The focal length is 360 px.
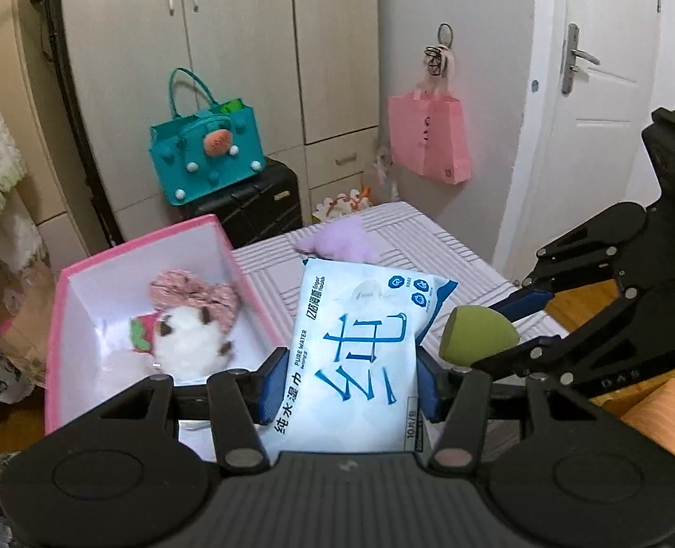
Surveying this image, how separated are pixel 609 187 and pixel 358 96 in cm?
112.9

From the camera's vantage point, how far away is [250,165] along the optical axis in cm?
92.9

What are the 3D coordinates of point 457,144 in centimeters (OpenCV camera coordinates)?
(34.4, -37.4, 94.5)

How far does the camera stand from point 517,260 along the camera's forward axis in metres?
1.146

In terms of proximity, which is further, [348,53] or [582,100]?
[348,53]

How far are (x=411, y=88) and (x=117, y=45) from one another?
941 mm

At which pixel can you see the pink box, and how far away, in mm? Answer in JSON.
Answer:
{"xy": [56, 321], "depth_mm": 264}

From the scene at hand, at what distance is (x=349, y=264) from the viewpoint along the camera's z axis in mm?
177

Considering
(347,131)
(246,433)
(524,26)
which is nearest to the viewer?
(246,433)

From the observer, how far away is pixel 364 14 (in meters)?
1.009

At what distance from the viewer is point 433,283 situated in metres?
0.163

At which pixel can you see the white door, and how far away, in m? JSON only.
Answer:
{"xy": [601, 96], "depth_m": 0.836}

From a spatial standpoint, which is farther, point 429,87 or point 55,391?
point 429,87

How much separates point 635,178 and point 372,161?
126.6 centimetres

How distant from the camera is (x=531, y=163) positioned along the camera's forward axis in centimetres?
87.9

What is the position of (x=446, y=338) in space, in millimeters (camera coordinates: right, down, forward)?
(66, 39, 208)

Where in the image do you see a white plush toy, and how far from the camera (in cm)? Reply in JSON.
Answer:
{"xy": [190, 340], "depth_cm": 30.3}

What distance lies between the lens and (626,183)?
1.225m

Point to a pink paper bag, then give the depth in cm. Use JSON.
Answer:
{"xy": [431, 134], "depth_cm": 100.9}

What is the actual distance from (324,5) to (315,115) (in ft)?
1.317

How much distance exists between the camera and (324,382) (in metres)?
0.136
